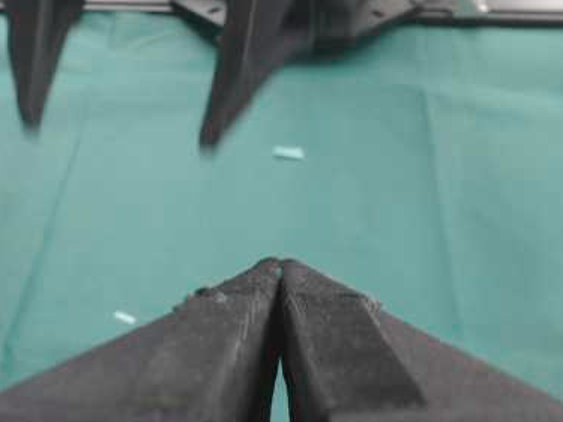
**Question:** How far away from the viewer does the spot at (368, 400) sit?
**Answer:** Relative to the camera, the spot at (368, 400) sits at a depth of 6.8 centimeters.

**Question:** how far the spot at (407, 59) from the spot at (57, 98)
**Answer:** The estimated distance from the spot at (57, 98) to the spot at (407, 59) is 25.6 centimeters.

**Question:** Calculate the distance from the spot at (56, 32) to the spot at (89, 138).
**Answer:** A string stretched from the spot at (56, 32) to the spot at (89, 138) would measure 29.6 centimeters.

